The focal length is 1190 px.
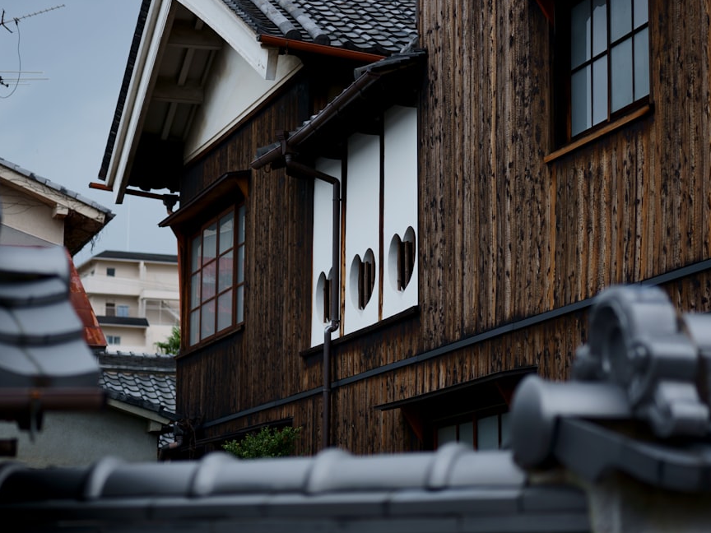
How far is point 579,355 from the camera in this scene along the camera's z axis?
3765mm

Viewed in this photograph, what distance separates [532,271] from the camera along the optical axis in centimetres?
959

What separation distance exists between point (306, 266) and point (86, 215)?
753cm

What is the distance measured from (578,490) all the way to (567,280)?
5.83 m

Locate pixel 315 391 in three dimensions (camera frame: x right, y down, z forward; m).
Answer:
(-0.45, 1.42, 13.57)

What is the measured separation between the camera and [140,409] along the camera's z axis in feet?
58.9

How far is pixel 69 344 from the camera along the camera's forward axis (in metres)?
4.12

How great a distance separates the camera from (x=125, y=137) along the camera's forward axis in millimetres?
18235

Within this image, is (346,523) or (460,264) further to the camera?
(460,264)

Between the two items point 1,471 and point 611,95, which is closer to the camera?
point 1,471

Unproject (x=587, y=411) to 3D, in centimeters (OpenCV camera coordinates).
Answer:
(64, 40, 331)

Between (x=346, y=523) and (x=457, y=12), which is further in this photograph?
(x=457, y=12)

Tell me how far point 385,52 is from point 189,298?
6.56 metres

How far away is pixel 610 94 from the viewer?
9.01 meters

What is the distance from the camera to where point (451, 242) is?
10.9 metres

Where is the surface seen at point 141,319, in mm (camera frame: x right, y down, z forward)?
(-14015, 3483, 78277)

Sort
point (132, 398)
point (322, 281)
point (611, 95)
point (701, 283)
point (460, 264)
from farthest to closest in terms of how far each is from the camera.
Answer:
point (132, 398) > point (322, 281) > point (460, 264) > point (611, 95) > point (701, 283)

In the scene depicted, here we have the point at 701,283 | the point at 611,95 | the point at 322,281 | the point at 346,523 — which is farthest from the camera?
the point at 322,281

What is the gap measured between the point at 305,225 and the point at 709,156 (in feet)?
24.2

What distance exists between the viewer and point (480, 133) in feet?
34.7

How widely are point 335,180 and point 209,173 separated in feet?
16.3

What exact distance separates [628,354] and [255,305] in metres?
12.5

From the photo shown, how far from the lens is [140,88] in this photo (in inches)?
690
